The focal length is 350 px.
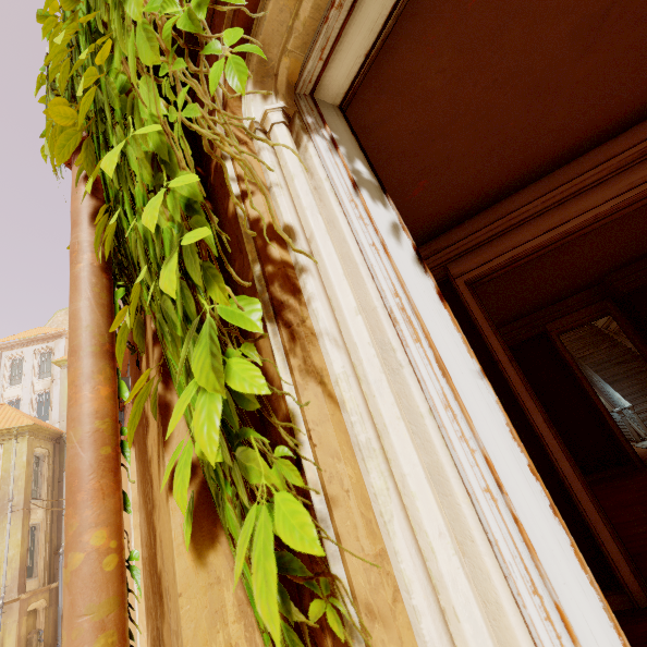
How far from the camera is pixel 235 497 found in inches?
38.4

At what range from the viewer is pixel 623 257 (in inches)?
287

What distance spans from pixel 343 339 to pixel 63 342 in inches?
1501

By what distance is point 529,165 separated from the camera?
3.67 meters

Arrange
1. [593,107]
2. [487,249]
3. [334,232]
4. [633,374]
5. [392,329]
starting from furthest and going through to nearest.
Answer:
[633,374] → [487,249] → [593,107] → [334,232] → [392,329]

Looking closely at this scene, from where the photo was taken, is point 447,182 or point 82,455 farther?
point 447,182

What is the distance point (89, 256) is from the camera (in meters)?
1.48

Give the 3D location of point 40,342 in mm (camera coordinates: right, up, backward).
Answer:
(-25387, -1679, -31160)

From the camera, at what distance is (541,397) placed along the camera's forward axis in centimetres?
856

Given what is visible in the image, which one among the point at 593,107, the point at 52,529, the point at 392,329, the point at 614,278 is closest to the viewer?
the point at 392,329

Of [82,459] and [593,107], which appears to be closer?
[82,459]

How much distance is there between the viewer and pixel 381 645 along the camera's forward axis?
0.85 meters

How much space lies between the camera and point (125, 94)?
1242 mm

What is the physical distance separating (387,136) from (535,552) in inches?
112

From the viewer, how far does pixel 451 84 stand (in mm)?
2558

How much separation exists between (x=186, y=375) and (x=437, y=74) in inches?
105

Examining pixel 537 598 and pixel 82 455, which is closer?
pixel 537 598

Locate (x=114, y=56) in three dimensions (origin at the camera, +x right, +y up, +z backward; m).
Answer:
(-0.79, 1.01, -1.29)

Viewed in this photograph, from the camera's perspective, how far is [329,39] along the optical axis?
1.44 metres

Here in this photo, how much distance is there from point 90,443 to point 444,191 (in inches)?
145

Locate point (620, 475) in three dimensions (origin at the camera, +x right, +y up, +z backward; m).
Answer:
(6.15, -3.14, -7.35)

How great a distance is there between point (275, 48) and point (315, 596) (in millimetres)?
2118

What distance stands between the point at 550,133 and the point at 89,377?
13.8ft
